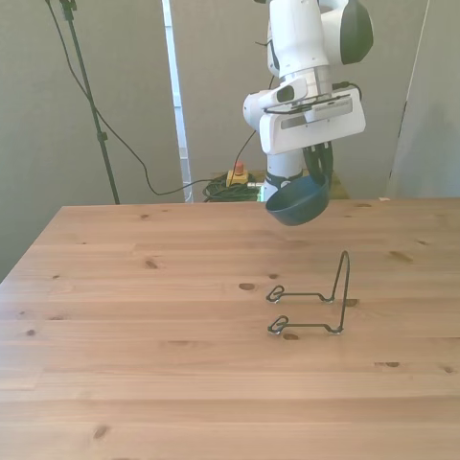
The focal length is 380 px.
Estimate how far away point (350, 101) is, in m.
0.672
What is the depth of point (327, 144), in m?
0.681
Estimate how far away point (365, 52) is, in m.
0.684
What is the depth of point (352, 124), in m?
0.681
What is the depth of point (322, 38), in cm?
61.8
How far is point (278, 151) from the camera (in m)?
0.650
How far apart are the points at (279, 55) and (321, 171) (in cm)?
21.1
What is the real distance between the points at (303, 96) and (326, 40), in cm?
13.3
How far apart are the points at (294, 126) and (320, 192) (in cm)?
13.4
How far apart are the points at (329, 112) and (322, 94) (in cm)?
4.9
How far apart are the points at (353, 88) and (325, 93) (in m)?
0.089
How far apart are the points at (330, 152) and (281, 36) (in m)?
0.212
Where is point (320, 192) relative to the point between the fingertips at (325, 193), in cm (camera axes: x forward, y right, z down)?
-0.2, -0.9, -0.2
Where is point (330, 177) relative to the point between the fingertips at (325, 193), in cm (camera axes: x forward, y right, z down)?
-1.5, 0.5, -2.7
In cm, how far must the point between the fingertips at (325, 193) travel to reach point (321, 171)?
4.6
